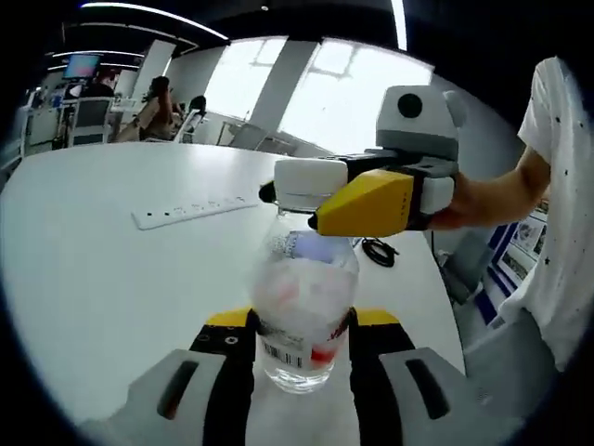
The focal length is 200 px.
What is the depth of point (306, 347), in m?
0.089
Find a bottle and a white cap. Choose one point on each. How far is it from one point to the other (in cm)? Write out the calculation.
Bottle: pixel (306, 274), depth ≈ 8.4 cm
White cap: pixel (306, 181), depth ≈ 7.7 cm
Difference across the image ≈ 3.9 cm
Depth difference = 8.4 - 7.7 = 0.7 cm
Distance = sqrt(difference across the image^2 + depth difference^2) = sqrt(3.9^2 + 0.7^2) = 4.0 cm
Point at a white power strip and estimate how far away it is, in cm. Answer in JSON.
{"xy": [149, 218], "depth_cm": 24.9}
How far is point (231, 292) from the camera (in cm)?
21.4
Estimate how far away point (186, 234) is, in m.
0.265
